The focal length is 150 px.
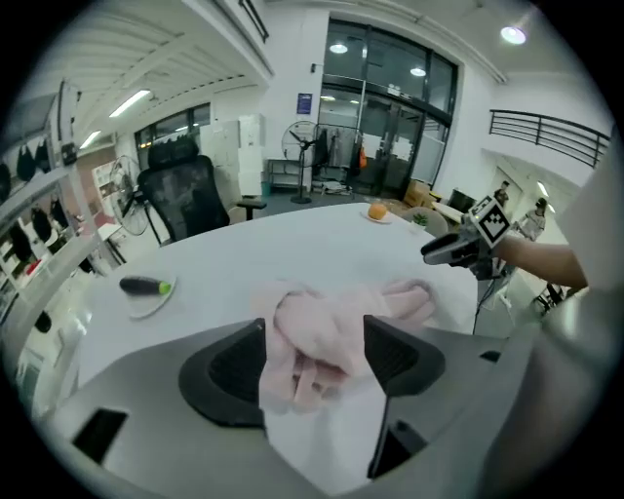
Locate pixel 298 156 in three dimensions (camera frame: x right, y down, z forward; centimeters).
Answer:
(-28.5, -194.1, 277.4)

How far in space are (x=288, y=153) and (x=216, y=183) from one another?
5.562ft

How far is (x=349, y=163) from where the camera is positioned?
312.1 centimetres

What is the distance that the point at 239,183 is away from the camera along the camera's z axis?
2795mm

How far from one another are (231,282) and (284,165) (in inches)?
128.36

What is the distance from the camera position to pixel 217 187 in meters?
2.81

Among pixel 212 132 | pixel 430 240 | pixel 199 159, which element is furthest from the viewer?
pixel 212 132

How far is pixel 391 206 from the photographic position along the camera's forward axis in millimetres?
3160

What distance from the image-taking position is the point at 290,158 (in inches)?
110.75

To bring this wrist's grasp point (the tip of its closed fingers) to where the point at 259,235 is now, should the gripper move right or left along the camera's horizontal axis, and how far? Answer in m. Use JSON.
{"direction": "left", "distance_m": 0.172}

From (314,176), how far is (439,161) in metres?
3.56

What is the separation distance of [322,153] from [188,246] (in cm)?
323.7

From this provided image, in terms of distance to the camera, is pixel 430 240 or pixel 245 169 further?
pixel 245 169

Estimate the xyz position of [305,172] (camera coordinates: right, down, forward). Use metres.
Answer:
(-0.154, -1.718, 3.098)

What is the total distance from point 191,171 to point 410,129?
4.40 metres

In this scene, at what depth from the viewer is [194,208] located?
2.707 ft

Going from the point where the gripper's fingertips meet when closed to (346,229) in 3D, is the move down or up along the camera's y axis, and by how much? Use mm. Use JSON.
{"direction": "up", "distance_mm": 123}

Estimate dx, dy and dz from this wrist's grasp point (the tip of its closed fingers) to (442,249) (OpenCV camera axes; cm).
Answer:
(25.7, -5.1, 13.4)

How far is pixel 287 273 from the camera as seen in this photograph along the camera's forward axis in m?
0.33

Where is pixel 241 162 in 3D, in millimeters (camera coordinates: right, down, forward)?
(-1436, -1755, 2550)

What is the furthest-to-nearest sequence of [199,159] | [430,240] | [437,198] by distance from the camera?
[437,198] > [199,159] > [430,240]

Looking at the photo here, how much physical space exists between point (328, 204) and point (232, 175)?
2117 millimetres

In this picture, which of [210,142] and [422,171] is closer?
[210,142]

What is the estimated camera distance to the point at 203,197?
860 mm

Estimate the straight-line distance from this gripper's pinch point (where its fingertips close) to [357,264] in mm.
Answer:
285

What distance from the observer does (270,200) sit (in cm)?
278.4

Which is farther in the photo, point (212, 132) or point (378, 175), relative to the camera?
point (378, 175)
